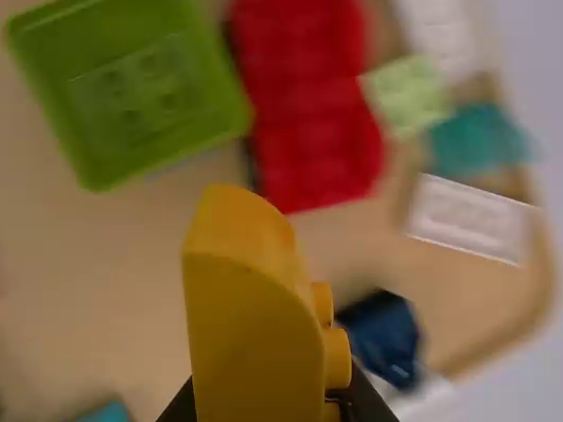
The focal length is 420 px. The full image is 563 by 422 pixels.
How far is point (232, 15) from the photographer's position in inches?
7.29

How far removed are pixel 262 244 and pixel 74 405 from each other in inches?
7.42

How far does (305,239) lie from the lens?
8.63 inches

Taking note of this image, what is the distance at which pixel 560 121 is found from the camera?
0.826 feet

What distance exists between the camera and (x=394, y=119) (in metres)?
0.206

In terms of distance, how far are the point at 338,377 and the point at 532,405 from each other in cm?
25.2

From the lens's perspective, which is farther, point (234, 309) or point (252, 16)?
point (252, 16)

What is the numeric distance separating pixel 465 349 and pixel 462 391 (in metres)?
0.028

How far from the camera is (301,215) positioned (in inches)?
8.59

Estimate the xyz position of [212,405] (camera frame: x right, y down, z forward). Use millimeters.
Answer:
(-12, 32, 67)

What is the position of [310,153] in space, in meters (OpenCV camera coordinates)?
(0.013, -0.026, 0.190)

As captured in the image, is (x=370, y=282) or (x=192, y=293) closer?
(x=192, y=293)

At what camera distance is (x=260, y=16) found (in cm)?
18.3

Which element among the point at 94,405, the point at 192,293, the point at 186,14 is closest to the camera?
the point at 192,293

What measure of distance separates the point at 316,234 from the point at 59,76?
141 millimetres

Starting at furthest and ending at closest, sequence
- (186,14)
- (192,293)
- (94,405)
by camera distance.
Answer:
(94,405), (186,14), (192,293)

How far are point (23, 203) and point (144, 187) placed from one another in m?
0.055

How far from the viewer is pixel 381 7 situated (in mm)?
211

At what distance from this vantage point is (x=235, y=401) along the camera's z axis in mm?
67

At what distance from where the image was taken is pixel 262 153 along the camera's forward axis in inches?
7.36

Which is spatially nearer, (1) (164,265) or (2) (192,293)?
(2) (192,293)

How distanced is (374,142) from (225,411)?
15.3 cm

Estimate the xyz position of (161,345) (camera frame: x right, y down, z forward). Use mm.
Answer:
(-61, 68, 206)
